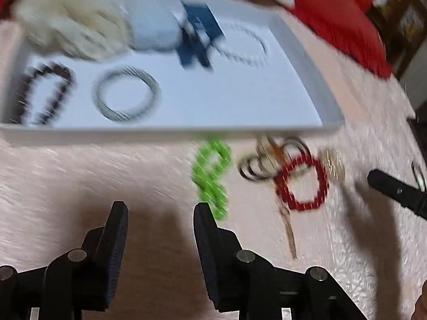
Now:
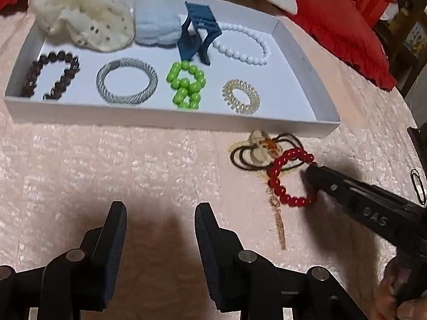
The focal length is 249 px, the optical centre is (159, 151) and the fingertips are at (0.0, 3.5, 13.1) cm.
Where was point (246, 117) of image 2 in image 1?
[251, 124]
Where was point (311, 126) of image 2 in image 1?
[315, 128]
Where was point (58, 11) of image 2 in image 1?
[47, 20]
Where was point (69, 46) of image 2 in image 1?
[60, 57]
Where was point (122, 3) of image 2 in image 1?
[113, 6]
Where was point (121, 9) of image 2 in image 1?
[112, 13]
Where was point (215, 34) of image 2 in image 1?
[216, 37]
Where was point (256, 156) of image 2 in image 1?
[265, 165]
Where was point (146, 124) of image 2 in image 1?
[149, 140]
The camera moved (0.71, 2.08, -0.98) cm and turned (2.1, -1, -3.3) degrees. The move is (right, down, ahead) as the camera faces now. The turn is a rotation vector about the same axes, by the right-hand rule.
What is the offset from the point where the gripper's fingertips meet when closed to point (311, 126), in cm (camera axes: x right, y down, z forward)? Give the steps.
Match in image 1: (315, 128)
Lens distortion: too large to triangulate
Estimated depth ≈ 22.1 cm
Right of the camera ≈ 15.7 cm
Down from the camera ≈ -2.6 cm
Offset = (right, down, depth) - fingertips = (15.7, -2.6, 22.1) - (0.0, 3.5, 13.1) = (15.7, -6.1, 9.0) cm
Would closing now pinch that exact spot? no
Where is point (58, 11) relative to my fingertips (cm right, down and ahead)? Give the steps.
Match in image 1: (47, 20)
Lens distortion: too large to triangulate
Estimated depth ≈ 20.5 cm
Right of the camera ≈ -10.0 cm
Down from the camera ≈ -14.1 cm
Offset = (right, down, depth) - fingertips = (-10.0, -14.1, 20.5) - (0.0, 3.5, 13.1) = (-10.0, -17.6, 7.4) cm
Would closing now pinch that exact spot? no
